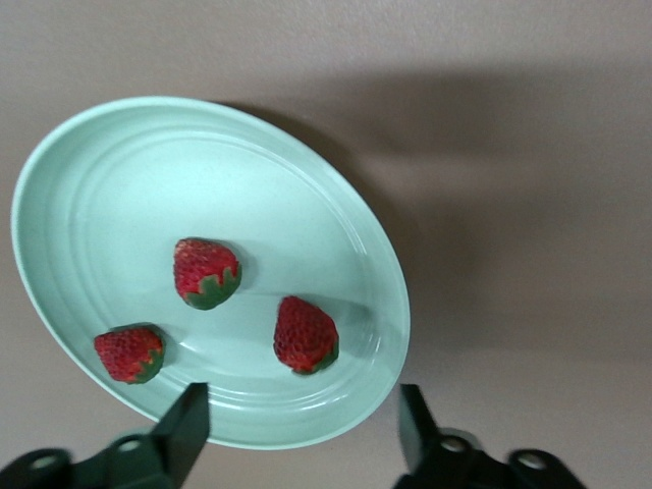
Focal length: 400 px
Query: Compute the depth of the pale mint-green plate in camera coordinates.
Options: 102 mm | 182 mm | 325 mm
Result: 182 mm
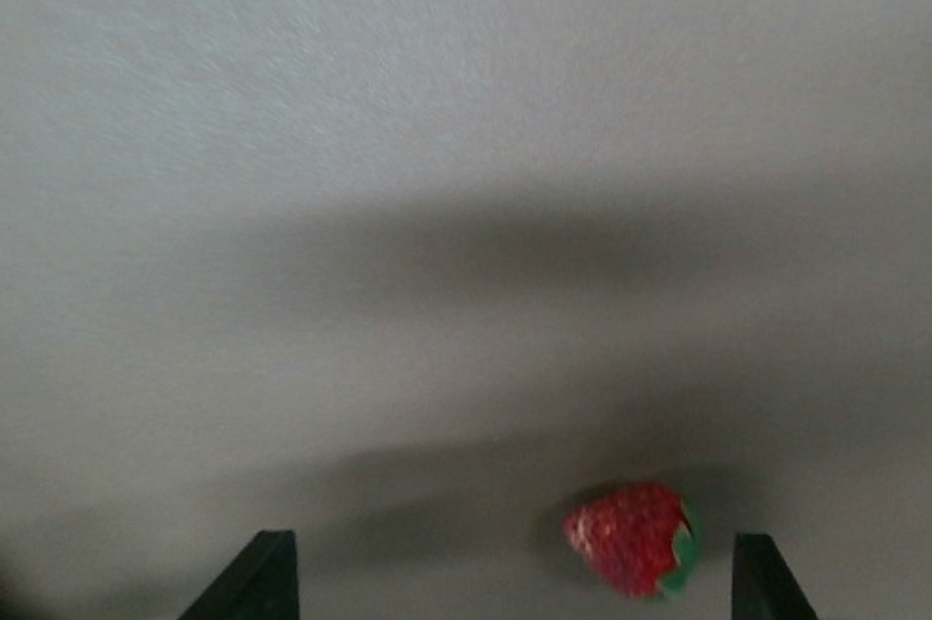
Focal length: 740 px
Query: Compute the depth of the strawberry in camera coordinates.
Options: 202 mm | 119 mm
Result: 202 mm
